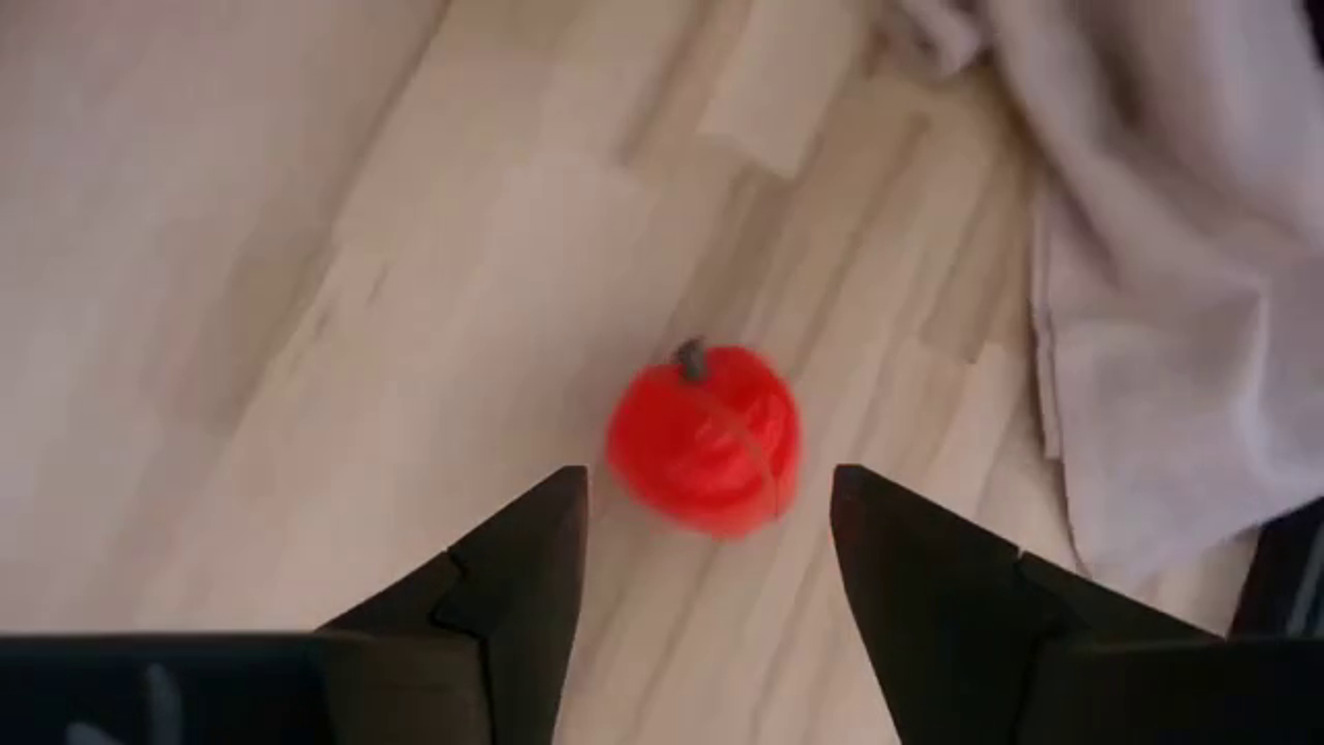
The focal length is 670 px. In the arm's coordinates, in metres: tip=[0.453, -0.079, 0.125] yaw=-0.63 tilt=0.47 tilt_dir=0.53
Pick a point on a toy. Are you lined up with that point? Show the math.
Toy: at (704, 439)
Going straight down, the gripper lands at: (630, 462)
Gap right in the picture ≈ 0.020 m
Gap up in the picture ≈ 0.007 m
Picture right, in the arm's axes = (cos(yaw), sin(yaw)) = (cos(-0.63), sin(-0.63)) = (0.808, -0.589)
Picture up, in the arm's axes = (-sin(yaw), cos(yaw)) = (0.589, 0.808)
Move = gap right * picture right + gap up * picture up = 0.020 * (0.808, -0.589) + 0.007 * (0.589, 0.808) = (0.020, -0.006) m
New position = tip + move = (0.453, -0.079) + (0.020, -0.006) = (0.473, -0.085) m
Length of the move = sqrt(0.020^2 + (-0.006)^2) = 0.021 m
Lined up (within 0.02 m)? 0.021 >= 0.02, so no
